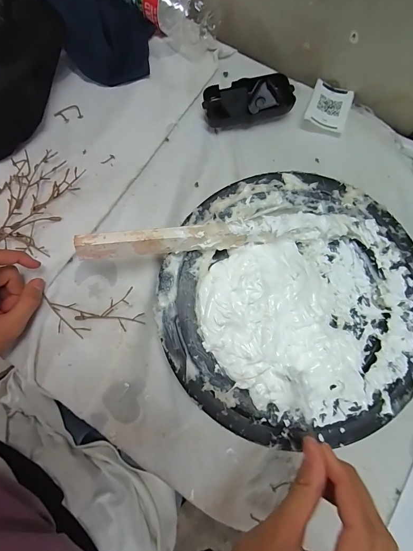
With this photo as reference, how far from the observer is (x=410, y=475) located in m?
0.324

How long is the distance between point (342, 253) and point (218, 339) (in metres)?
0.164

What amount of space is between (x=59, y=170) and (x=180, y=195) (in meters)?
0.160

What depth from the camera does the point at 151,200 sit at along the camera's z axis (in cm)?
36.5

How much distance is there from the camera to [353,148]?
362 mm

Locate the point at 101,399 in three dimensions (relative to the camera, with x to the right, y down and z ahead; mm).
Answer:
(-113, 134, 317)

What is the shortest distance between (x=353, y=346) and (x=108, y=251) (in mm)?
261

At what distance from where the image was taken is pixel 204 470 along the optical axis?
0.310 meters

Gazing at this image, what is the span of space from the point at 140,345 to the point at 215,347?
0.090 meters

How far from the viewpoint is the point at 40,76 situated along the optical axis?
342 mm

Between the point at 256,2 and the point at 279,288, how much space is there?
0.354 meters

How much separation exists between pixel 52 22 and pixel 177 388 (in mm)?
484

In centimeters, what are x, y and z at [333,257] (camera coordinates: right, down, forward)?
(13.7, -2.0, 32.2)

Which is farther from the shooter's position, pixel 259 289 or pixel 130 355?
pixel 130 355

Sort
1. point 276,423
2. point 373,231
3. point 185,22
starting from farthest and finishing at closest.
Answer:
point 185,22 > point 373,231 > point 276,423

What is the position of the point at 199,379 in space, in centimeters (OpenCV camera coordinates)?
(-0.7, 10.0, 28.7)

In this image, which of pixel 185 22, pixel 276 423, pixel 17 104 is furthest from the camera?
pixel 185 22

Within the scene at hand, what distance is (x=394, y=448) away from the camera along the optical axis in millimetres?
331

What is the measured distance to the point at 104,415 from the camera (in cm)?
31.6

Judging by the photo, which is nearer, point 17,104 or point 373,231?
point 373,231

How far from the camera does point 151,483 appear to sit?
40.1cm

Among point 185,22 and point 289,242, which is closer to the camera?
point 289,242

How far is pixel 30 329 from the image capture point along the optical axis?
0.331 m
